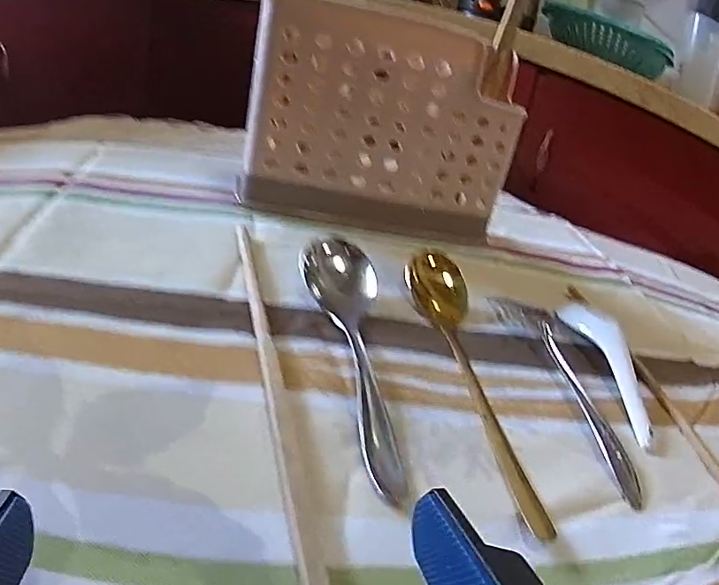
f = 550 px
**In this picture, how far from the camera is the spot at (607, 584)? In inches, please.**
6.2 inches.

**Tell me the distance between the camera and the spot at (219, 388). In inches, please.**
The depth is 7.6 inches.

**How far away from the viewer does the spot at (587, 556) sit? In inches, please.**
Close to 6.6 inches.

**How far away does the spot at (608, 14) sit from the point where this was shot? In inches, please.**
That's 36.7 inches.

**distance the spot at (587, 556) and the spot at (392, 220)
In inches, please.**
That's roughly 9.9 inches.

